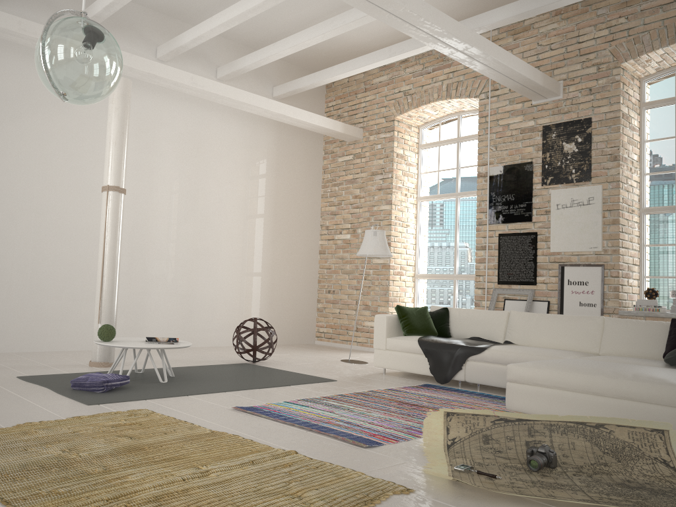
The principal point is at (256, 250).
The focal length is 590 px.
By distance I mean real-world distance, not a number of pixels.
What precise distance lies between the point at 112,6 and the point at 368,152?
4.71 metres

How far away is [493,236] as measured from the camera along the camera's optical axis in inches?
312

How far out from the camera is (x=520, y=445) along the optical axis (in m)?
3.38

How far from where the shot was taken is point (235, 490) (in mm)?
2537

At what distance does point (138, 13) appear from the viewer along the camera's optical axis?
8.22m

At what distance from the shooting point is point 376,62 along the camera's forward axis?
813cm

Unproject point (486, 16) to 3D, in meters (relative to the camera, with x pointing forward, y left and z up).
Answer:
(6.89, -2.69, 2.74)

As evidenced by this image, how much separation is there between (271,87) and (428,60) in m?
2.51

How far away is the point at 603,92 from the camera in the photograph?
7022 millimetres

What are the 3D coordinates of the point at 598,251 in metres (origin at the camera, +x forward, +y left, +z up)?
(6.92, -4.02, -0.02)

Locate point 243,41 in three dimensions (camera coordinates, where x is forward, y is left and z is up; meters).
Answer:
(9.28, 0.21, 3.29)

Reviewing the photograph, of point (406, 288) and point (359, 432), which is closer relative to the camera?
point (359, 432)

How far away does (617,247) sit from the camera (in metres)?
6.77

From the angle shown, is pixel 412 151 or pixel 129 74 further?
pixel 412 151

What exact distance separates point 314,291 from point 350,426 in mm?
6460

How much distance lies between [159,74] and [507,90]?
464 centimetres

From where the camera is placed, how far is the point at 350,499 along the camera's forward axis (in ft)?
8.19

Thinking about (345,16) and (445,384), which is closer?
(445,384)

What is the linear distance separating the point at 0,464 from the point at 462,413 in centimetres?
256

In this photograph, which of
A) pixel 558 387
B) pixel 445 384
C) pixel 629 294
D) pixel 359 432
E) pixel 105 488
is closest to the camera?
pixel 105 488

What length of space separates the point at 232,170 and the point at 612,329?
5.60m

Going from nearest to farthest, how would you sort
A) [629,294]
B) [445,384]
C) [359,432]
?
[359,432]
[445,384]
[629,294]

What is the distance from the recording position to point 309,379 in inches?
232
